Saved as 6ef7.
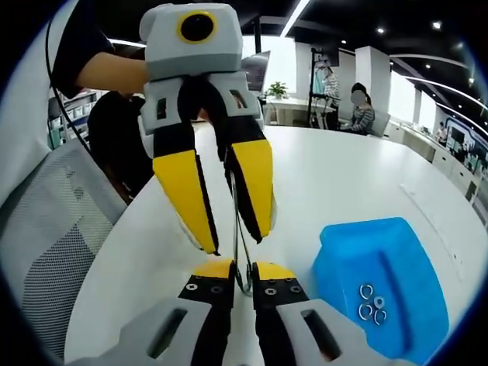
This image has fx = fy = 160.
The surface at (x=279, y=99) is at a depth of 2.58 m.
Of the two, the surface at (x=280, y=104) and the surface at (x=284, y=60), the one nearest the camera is the surface at (x=280, y=104).
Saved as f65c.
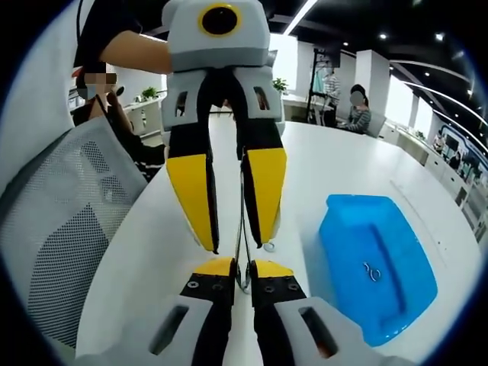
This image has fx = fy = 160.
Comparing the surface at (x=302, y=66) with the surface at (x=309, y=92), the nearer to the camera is the surface at (x=309, y=92).
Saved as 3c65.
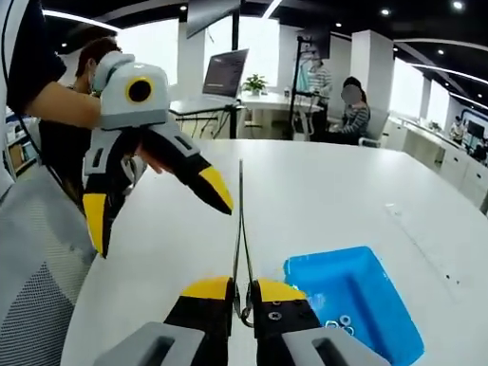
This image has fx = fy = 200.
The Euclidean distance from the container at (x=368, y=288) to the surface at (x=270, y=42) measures 4.67 m.
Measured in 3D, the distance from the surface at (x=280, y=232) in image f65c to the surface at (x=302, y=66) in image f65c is 4.63 m.
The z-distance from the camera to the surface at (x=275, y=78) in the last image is 3.94 m.
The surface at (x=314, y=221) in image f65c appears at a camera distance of 0.20 m.
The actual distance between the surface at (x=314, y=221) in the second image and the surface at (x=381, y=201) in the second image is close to 0.11 m.
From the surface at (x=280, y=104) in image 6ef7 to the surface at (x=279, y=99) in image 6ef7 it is 0.88 m.
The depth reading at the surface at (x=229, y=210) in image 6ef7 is 0.23 m.
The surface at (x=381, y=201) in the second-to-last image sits 0.17 m from the camera.
